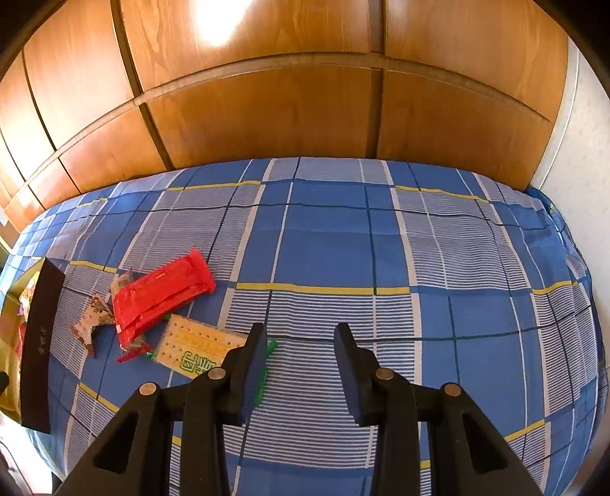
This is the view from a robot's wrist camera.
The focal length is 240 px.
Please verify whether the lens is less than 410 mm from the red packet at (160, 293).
yes
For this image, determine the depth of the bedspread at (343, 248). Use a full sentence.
By my estimate, the bedspread at (343, 248) is 231 mm from the camera.
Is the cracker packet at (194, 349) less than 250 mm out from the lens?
yes
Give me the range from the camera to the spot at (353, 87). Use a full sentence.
Along the camera's viewing axis, the spot at (353, 87) is 252 mm out.
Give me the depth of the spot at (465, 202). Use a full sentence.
The spot at (465, 202) sits 259 mm from the camera.
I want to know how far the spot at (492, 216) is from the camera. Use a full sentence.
The distance between the camera and the spot at (492, 216) comes out to 242 mm.
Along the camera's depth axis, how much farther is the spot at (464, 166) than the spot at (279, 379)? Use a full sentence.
Taking the spot at (279, 379) as the reference, the spot at (464, 166) is farther away by 145 mm.
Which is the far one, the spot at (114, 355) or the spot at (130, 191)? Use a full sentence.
Seen from the camera, of the spot at (114, 355) and the spot at (130, 191) the further one is the spot at (130, 191).
